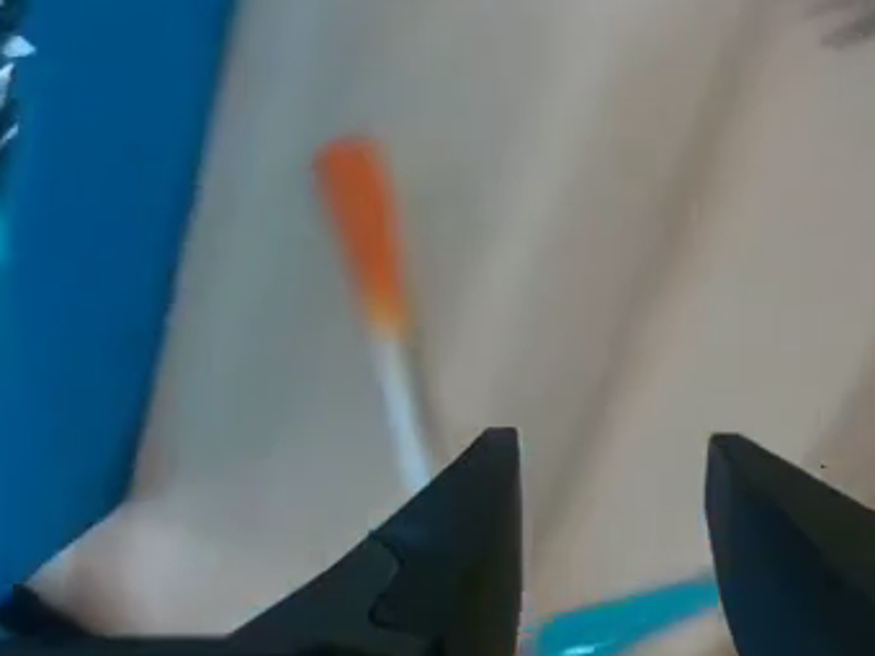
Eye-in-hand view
Question: Compute the lateral displacement of the pink-handled fork at (374,315) from the center of the fingertips. Report lengths in m.
Answer: That's 0.059 m left.

Question: Tell me the along-axis distance from the gripper's tips to the pink-handled fork at (374,315). Report lengths in m.
Answer: 0.132 m or so.

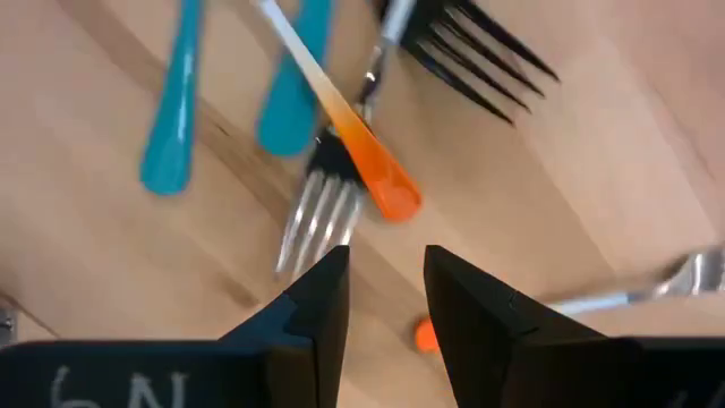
Question: Compute the lateral displacement of the coral-handled fork at (365,164) from the center of the fingertips. Report lengths in m.
Answer: That's 0.010 m left.

Question: Tell me the along-axis distance from the gripper's tips to the coral-handled fork at (365,164). Report lengths in m.
Answer: 0.044 m or so.

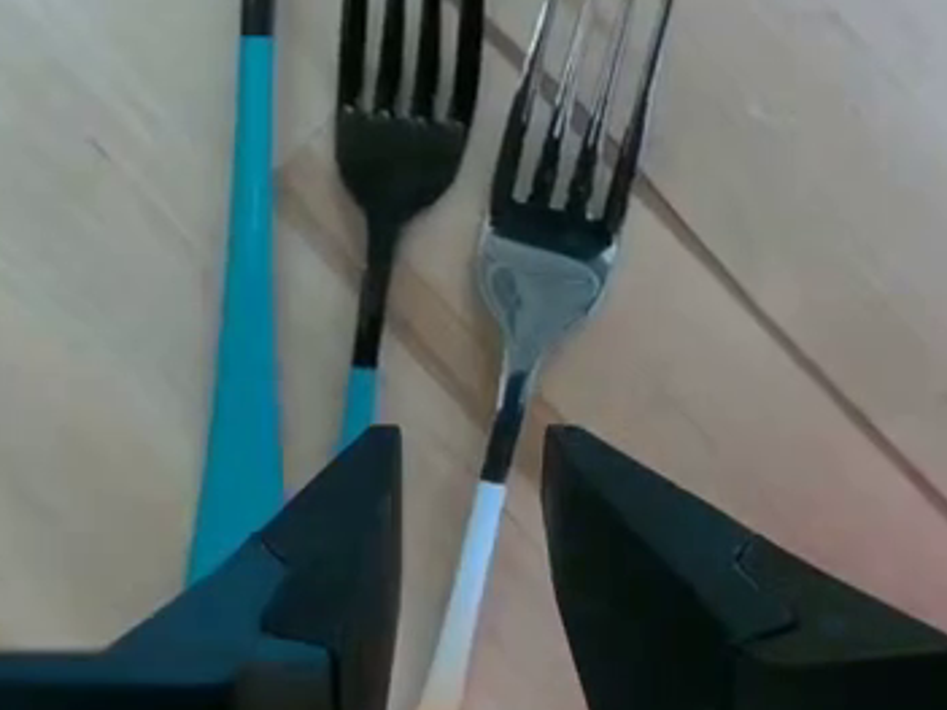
Question: Compute the lateral displacement of the white-to-coral handle at (468,576) from the center of the fingertips. Report lengths in m.
Answer: That's 0.001 m left.

Question: Tell me the along-axis distance from the gripper's tips to the white-to-coral handle at (468,576). Report lengths in m.
Answer: 0.029 m or so.

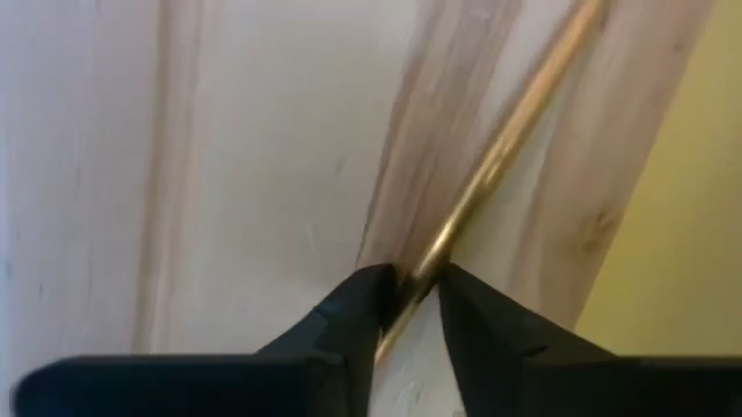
Question: Compute the lateral displacement of the gold fork at (497,163) from the center of the fingertips. Report lengths in m.
Answer: That's 0.021 m right.

